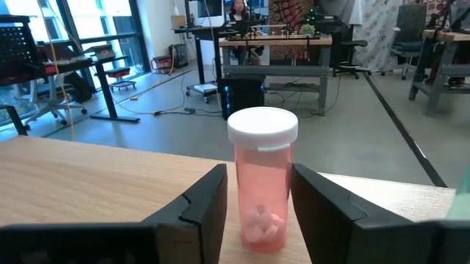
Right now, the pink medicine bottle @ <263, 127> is 3.0 cm from the gripper tips.
